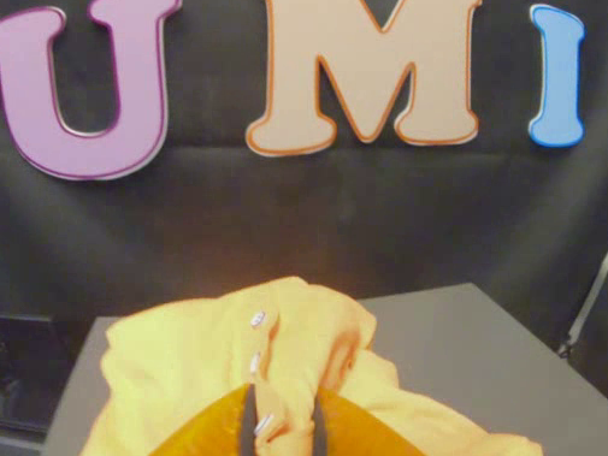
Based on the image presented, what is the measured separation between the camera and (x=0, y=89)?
415mm

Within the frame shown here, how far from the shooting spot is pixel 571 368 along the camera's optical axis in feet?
0.784

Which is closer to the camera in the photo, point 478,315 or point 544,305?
point 478,315

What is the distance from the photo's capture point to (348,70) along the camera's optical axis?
442 mm

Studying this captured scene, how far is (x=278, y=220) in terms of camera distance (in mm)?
552

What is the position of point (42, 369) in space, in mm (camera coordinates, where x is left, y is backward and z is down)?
(270, -319, 170)

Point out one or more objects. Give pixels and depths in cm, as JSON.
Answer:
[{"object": "shirt", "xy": [279, 348], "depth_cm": 15.4}]

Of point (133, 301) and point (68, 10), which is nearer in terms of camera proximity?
point (68, 10)

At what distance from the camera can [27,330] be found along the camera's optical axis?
30.3 centimetres

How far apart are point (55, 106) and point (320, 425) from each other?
1.801ft

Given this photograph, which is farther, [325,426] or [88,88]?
[88,88]

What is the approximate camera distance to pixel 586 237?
648 millimetres

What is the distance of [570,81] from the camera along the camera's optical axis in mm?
493

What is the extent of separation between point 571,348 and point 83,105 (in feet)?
4.308

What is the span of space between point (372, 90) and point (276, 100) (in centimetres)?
12.2

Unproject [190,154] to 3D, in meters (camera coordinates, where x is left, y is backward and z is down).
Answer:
(0.147, -0.493, -0.111)

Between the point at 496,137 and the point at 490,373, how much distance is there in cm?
41.6

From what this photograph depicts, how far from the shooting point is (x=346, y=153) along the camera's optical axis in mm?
509
